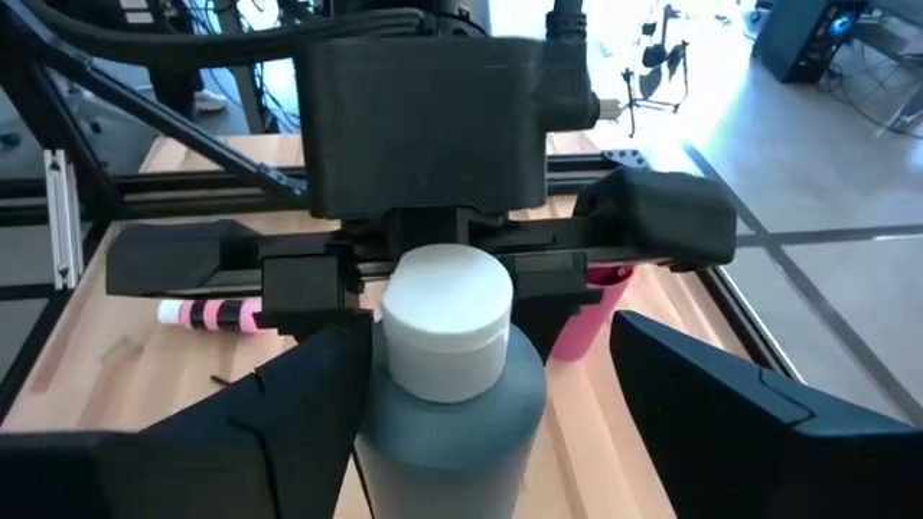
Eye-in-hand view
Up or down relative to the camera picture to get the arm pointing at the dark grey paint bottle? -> Down.
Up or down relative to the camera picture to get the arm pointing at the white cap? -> Up.
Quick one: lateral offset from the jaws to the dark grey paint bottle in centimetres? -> 1.5 centimetres to the left.
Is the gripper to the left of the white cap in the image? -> Nope.
